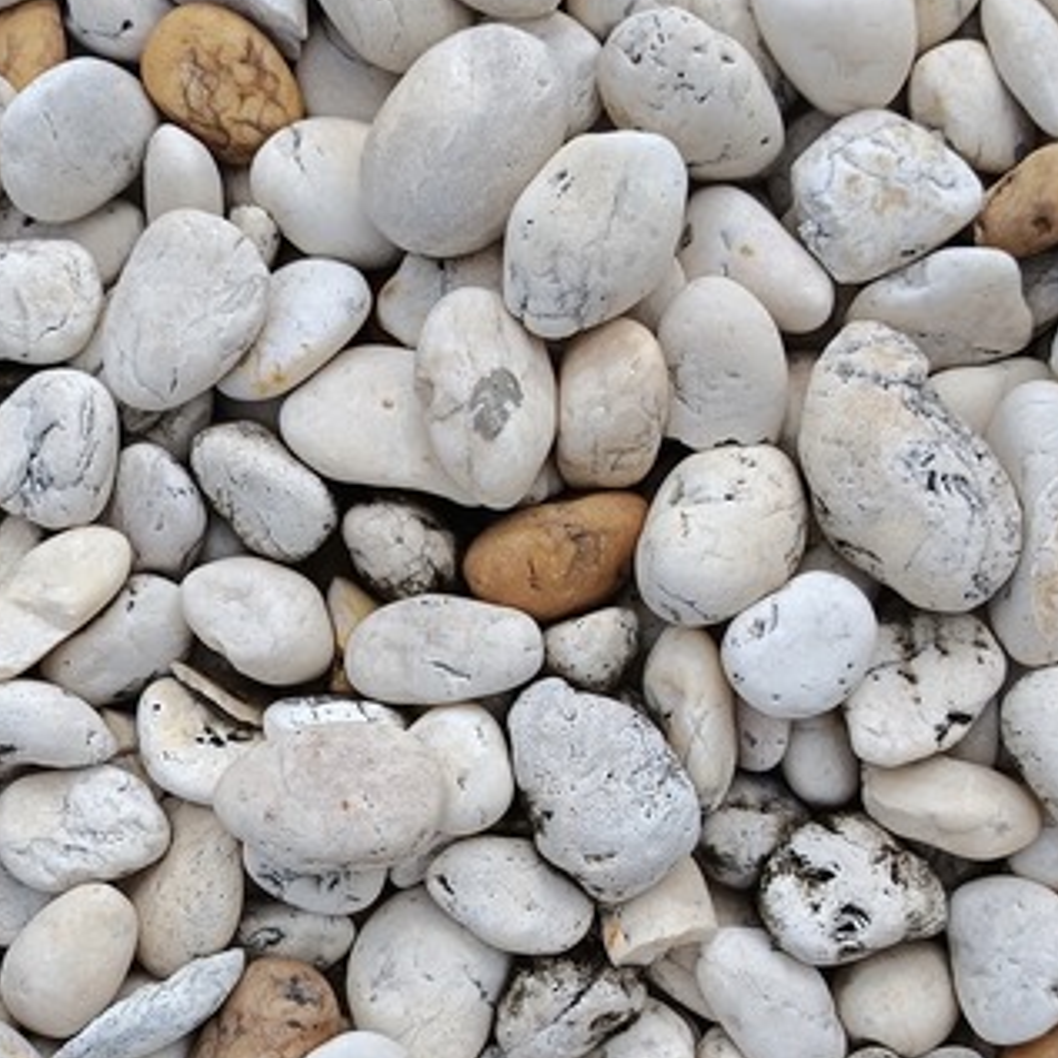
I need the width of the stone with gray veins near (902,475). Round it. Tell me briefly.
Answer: Around 3cm, I'd say.
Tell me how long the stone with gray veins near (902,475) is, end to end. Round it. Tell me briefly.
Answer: Probably 5cm.
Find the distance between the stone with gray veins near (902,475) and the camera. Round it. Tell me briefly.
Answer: About 38cm from the camera.
